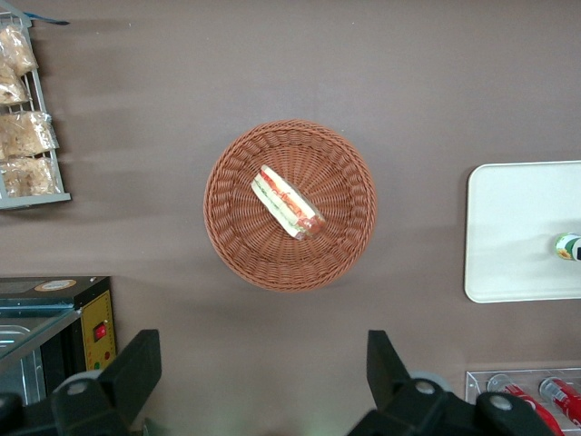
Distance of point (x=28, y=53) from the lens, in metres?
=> 0.538 m
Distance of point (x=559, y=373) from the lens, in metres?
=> 0.681 m
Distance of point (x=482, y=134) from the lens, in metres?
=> 0.607 m
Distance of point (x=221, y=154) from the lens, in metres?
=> 0.555 m
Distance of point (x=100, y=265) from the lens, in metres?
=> 0.634 m
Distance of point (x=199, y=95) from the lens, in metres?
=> 0.591 m
